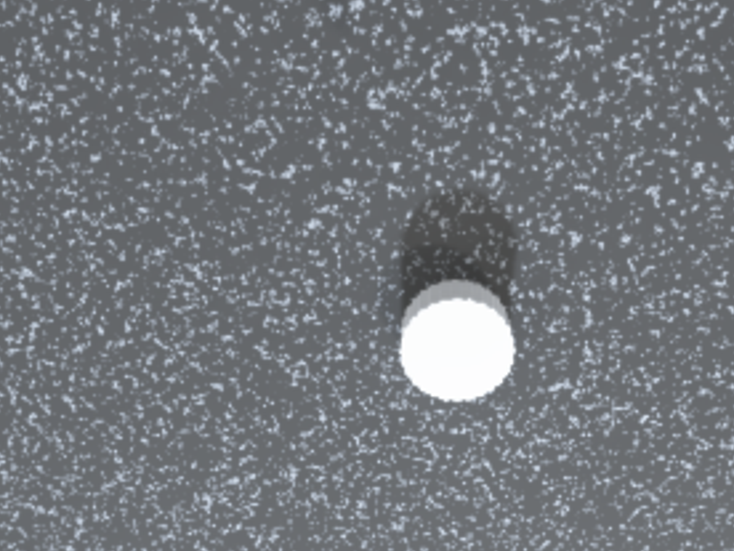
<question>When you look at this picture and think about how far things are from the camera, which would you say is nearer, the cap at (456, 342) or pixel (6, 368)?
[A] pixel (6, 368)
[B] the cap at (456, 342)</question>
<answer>[B] the cap at (456, 342)</answer>
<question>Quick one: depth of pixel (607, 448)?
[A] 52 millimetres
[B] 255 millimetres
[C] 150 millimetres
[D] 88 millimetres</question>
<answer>[B] 255 millimetres</answer>
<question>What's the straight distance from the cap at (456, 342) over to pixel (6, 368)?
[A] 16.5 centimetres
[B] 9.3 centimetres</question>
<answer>[A] 16.5 centimetres</answer>
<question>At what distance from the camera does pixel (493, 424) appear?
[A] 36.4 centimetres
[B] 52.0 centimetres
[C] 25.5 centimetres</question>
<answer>[C] 25.5 centimetres</answer>
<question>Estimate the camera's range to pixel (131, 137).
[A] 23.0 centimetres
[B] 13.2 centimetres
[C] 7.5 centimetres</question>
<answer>[A] 23.0 centimetres</answer>
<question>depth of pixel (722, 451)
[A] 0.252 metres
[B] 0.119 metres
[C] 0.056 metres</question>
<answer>[A] 0.252 metres</answer>
